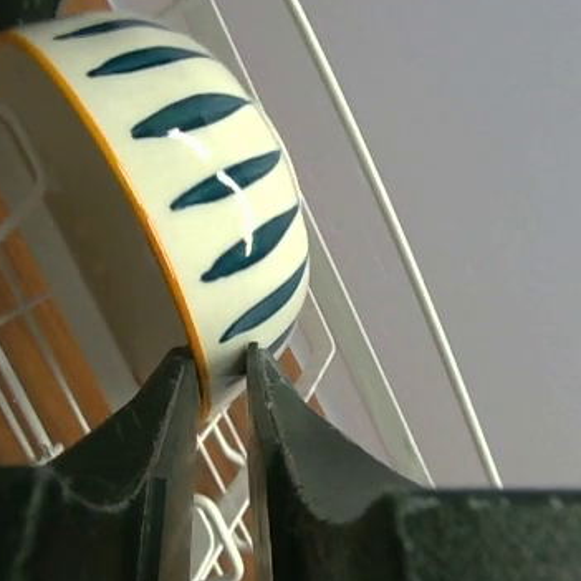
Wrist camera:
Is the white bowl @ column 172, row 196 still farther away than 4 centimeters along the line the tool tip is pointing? no
